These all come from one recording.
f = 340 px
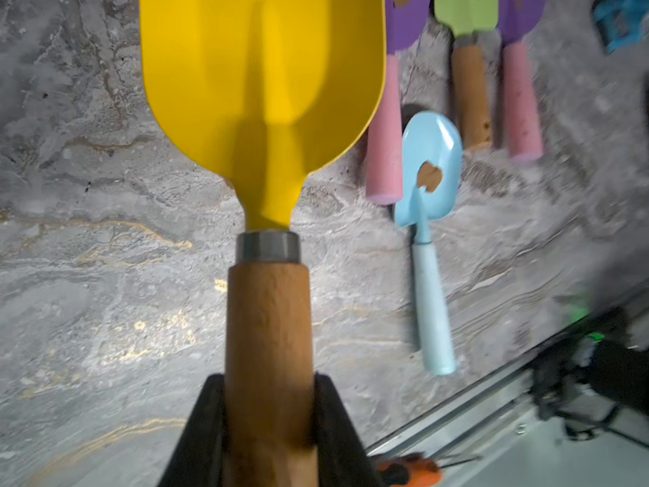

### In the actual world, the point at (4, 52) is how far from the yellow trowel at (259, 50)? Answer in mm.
150

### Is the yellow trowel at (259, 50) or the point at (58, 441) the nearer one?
yellow trowel at (259, 50)

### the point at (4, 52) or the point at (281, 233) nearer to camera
point at (281, 233)

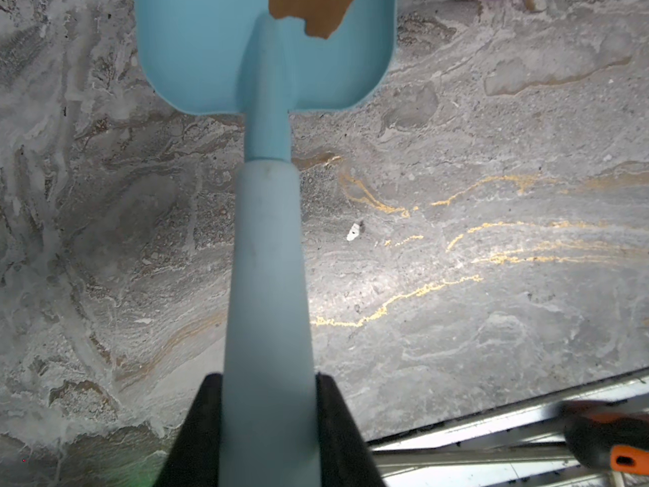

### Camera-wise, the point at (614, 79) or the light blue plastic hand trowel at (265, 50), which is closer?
light blue plastic hand trowel at (265, 50)

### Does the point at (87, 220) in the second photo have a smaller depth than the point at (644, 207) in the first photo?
yes

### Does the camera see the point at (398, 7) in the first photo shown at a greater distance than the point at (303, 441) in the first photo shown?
yes

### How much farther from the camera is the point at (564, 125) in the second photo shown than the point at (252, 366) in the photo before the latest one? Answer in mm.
117

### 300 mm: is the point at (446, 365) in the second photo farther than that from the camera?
no

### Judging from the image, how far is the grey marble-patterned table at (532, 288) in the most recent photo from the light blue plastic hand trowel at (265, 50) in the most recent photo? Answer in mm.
193

